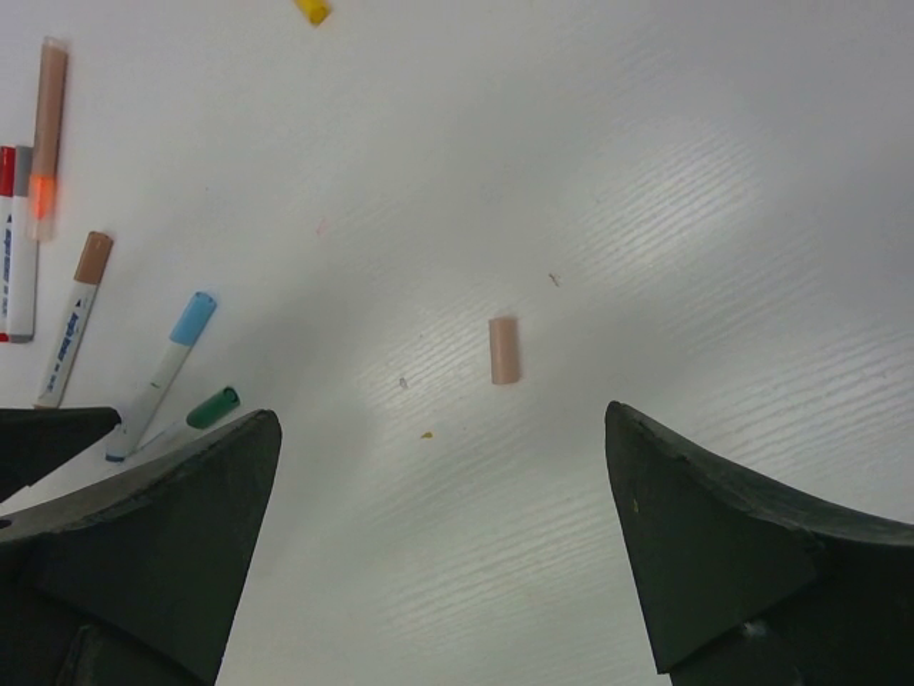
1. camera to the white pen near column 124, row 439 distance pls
Around 0.340 m.
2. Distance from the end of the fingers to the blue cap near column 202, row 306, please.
Something like 0.220 m.
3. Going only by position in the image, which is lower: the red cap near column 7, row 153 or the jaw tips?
In the image, the jaw tips appear lower than the red cap near column 7, row 153.
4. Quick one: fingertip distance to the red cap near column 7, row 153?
The gap is 0.359 m.
